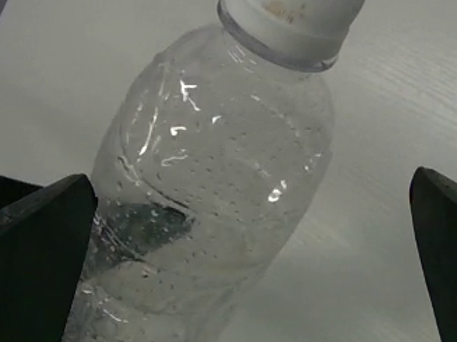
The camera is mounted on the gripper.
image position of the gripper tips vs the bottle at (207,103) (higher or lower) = lower
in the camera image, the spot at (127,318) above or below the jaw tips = below
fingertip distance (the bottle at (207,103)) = 2.5 cm
